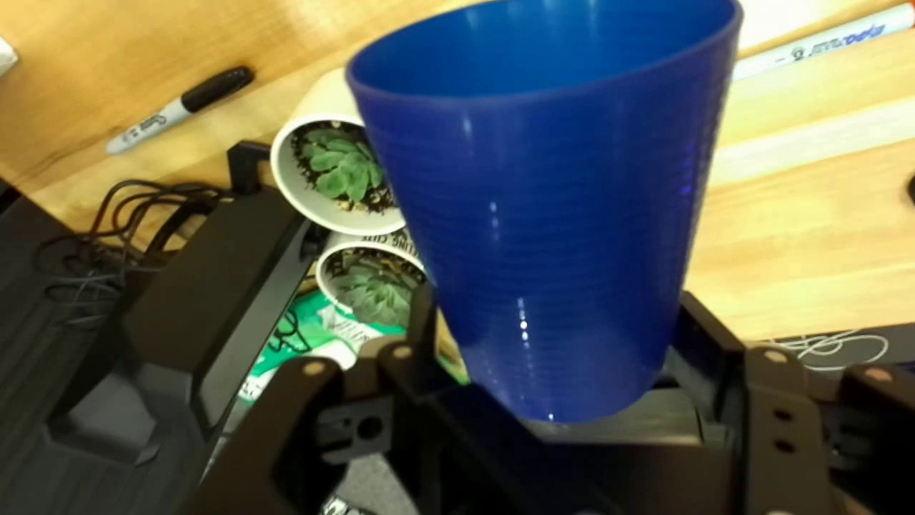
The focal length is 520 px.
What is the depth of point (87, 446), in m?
0.32
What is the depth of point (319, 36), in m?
0.28
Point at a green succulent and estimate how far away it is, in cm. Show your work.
Location: (341, 158)
Opposite edges: (319, 128), (361, 199)
Size in pixels = sqrt((361 - 319)**2 + (199 - 128)**2) = 82 px
Actual size ~ 4.2 cm
Depth = focal length * actual size / size in pixels = 520 * 4.2 / 82 = 26.6 cm
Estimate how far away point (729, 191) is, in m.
0.31
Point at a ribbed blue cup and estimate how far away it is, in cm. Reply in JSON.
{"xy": [538, 102], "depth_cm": 7.6}
